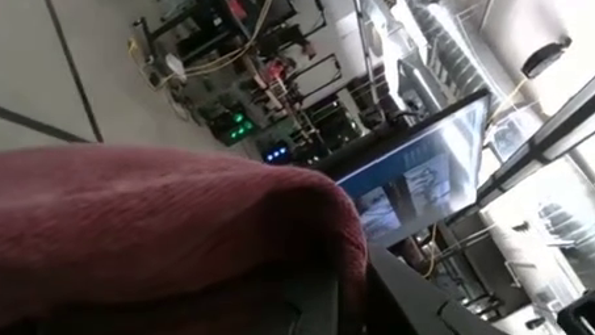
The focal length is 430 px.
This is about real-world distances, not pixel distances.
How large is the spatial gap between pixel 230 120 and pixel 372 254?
526.1cm

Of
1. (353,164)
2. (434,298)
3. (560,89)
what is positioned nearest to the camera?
(434,298)

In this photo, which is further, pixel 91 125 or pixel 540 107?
pixel 540 107

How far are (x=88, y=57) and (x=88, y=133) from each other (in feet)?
2.74

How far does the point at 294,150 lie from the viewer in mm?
5522

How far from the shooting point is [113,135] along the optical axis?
2.92m

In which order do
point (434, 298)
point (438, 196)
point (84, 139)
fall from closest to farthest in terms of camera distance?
point (434, 298) < point (438, 196) < point (84, 139)

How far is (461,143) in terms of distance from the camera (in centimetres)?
93.4

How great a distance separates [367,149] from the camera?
0.84 m

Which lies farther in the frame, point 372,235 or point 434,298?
point 372,235

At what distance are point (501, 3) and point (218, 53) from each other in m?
2.84

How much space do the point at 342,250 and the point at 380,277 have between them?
0.042 feet

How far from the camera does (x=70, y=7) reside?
130.56 inches

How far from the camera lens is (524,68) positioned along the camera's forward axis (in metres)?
3.46

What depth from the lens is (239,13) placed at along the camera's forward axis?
4490 millimetres

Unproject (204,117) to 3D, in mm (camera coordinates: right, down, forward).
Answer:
(-1104, -587, 5107)

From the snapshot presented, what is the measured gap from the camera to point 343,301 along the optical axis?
87 mm

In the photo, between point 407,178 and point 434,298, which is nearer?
point 434,298

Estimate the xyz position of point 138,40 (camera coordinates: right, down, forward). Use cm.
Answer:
(-160.5, -128.4, 437.8)

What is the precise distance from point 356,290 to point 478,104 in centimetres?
80.4

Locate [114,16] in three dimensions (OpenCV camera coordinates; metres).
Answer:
(-1.742, -1.440, 4.144)

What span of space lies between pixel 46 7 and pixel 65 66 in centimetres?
51.9

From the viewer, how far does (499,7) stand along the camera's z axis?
12.308 ft
